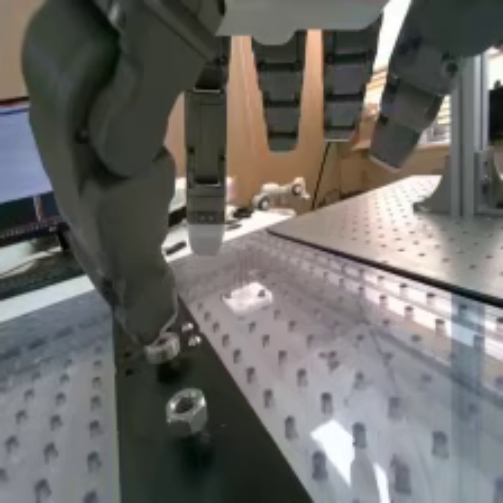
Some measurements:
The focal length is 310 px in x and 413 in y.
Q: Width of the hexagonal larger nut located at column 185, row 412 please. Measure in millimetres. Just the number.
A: 19
